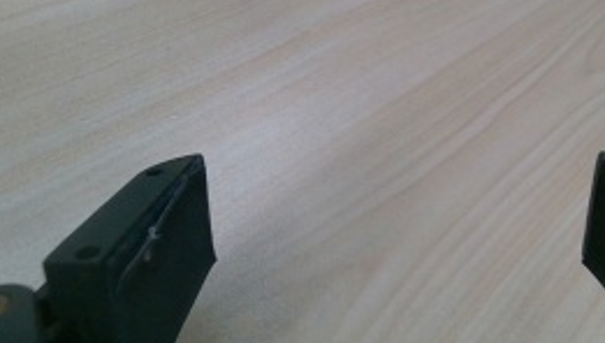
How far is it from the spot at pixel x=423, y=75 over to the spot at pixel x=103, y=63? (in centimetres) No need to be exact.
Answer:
11 cm.
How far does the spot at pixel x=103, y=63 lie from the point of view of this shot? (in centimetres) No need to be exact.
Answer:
15 cm.
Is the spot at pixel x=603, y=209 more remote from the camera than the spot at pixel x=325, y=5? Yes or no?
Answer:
No.
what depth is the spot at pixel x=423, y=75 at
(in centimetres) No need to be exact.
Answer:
18 cm.
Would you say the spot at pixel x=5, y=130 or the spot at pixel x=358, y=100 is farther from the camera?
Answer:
The spot at pixel x=358, y=100.
